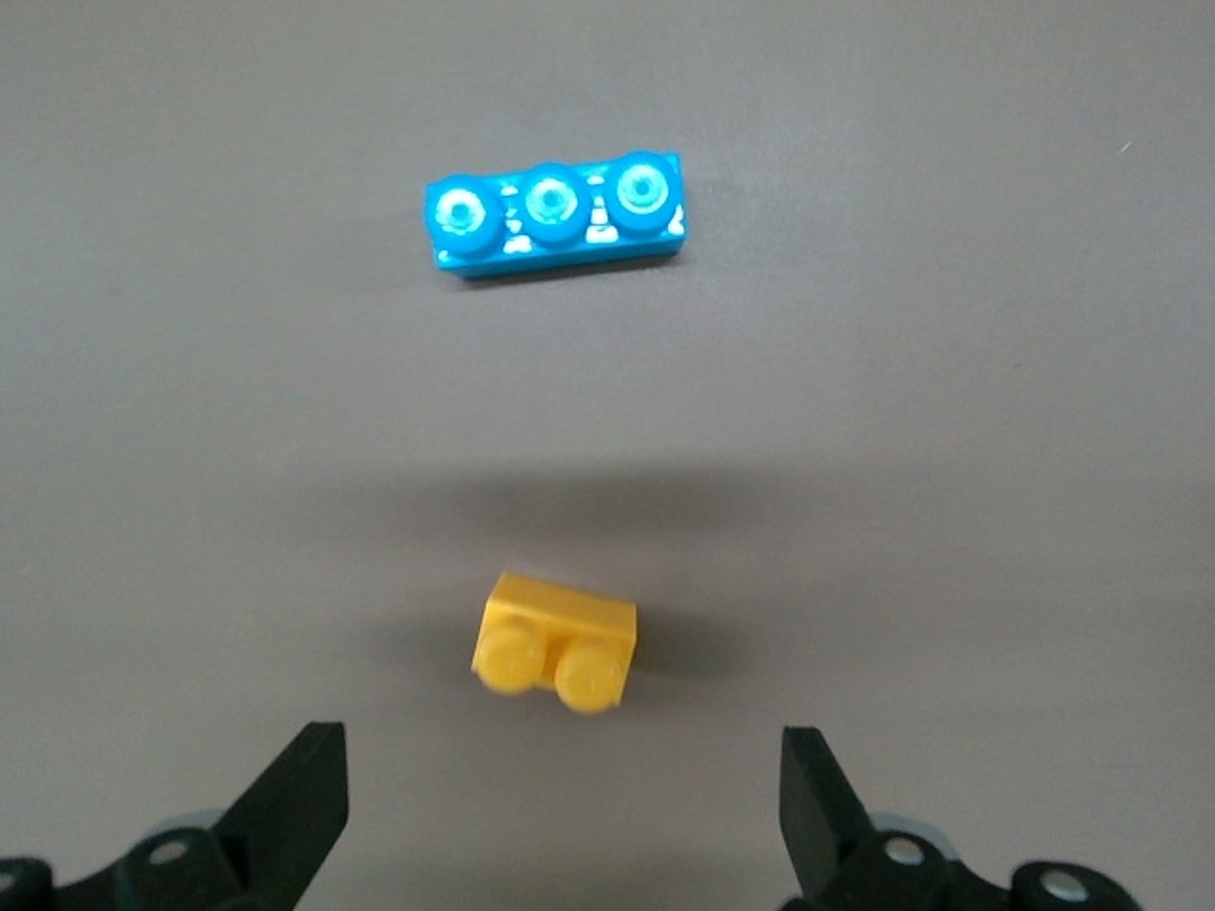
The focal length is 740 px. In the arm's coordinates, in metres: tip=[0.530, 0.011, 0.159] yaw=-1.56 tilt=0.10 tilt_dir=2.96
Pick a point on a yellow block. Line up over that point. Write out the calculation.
Yellow block: at (551, 636)
Spot straight below the gripper: (597, 535)
Error right in the image ≈ -0.017 m
Error up in the image ≈ -0.033 m
Image right, in the arm's axes = (cos(yaw), sin(yaw)) = (cos(-1.56), sin(-1.56)) = (0.011, -1.000)
Image up, in the arm's axes = (-sin(yaw), cos(yaw)) = (1.000, 0.011)
Move = error right × image right + error up × image up = -0.017 × (0.011, -1.000) + (-0.033) × (1.000, 0.011) = (-0.033, 0.017) m
New position = tip + move = (0.530, 0.011) + (-0.033, 0.017) = (0.497, 0.028) m
Distance to move = √((-0.033)² + 0.017²) = 0.037 m
Lined up before moving (within 0.02 m)? 0.037 ≥ 0.02, so no
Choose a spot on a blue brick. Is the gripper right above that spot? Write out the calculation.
Blue brick: at (551, 217)
Spot straight below the gripper: (597, 535)
Error right in the image ≈ -0.012 m
Error up in the image ≈ 0.129 m
Image right, in the arm's axes = (cos(yaw), sin(yaw)) = (cos(-1.56), sin(-1.56)) = (0.011, -1.000)
Image up, in the arm's axes = (-sin(yaw), cos(yaw)) = (1.000, 0.011)
Move = error right × image right + error up × image up = -0.012 × (0.011, -1.000) + 0.129 × (1.000, 0.011) = (0.129, 0.013) m
New position = tip + move = (0.530, 0.011) + (0.129, 0.013) = (0.659, 0.024) m
Distance to move = √(0.129² + 0.013²) = 0.130 m
Lined up (within 0.02 m)? 0.130 ≥ 0.02, so no
